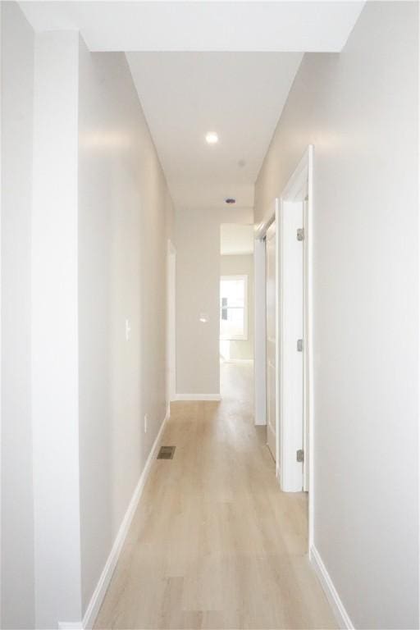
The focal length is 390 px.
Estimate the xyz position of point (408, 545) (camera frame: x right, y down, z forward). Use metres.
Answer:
(0.54, 0.63, 1.06)

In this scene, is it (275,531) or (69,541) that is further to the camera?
(275,531)

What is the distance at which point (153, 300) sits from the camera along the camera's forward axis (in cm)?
342

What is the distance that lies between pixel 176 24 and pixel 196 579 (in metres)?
2.35

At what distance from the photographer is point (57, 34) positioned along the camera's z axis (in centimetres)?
147

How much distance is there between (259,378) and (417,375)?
3.34 metres

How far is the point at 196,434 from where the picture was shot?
405 centimetres

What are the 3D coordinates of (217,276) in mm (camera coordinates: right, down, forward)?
(113, -553, 5664)

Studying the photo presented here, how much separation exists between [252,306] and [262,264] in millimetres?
5567

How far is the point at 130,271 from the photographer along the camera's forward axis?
2.42 meters

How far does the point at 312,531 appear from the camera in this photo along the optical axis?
2.01m

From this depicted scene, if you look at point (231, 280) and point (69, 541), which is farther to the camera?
point (231, 280)

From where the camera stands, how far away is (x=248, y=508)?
2.53 metres

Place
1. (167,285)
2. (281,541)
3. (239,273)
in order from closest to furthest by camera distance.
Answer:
(281,541)
(167,285)
(239,273)

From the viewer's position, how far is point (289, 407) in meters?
2.76

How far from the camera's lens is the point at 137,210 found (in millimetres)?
2650

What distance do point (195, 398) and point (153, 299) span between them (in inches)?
99.8

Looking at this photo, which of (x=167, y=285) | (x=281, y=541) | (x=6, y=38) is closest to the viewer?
(x=6, y=38)

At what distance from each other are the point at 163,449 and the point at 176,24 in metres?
3.19

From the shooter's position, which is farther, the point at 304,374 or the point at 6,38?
the point at 304,374

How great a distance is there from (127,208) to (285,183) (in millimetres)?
1099

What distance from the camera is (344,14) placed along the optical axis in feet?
4.50

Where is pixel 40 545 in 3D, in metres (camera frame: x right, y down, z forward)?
(-0.63, 0.86, 1.45)
